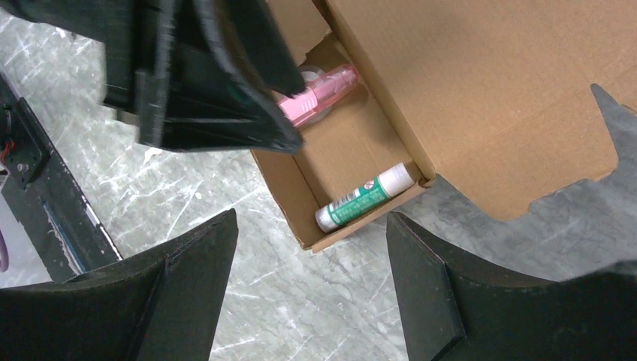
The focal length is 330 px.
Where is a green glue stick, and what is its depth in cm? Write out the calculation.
Position in the image: (394, 180)
Opposite edges: (319, 224), (409, 173)
Apparent size = sqrt((409 - 319)^2 + (224 - 173)^2) = 103 px
Real size: about 8.1 cm
Distance from the camera = focal length * real size / apparent size = 330 * 8.1 / 103 = 26.0 cm
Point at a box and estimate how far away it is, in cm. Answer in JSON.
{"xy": [472, 105], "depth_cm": 19.1}
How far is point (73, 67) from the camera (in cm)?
42.8
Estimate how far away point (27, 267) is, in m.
0.45
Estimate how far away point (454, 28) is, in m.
0.20
